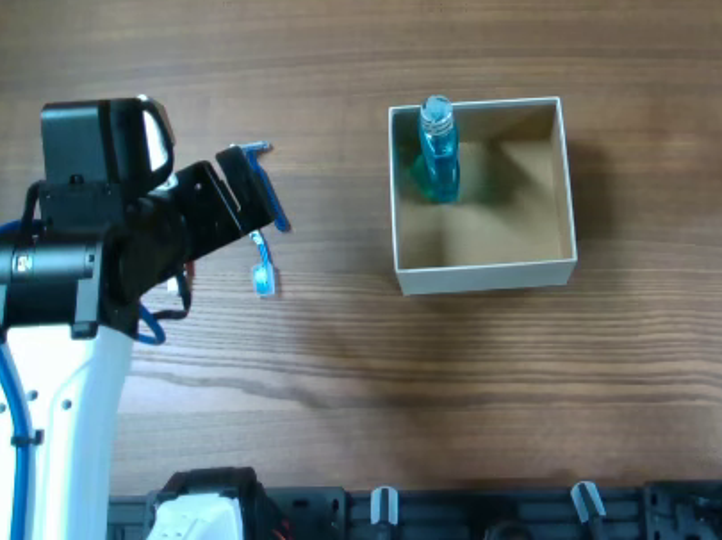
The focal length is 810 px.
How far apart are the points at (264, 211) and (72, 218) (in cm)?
16.4
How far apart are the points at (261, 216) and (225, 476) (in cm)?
23.4
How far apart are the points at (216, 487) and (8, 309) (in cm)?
30.1
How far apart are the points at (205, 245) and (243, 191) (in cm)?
5.0
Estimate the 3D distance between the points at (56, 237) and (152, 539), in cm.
27.7
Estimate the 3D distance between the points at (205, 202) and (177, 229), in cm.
4.8
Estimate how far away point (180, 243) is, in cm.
58.0
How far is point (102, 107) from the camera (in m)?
0.497
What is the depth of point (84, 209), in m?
0.496
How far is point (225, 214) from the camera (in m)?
0.619
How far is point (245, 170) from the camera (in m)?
0.640
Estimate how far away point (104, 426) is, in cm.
44.5
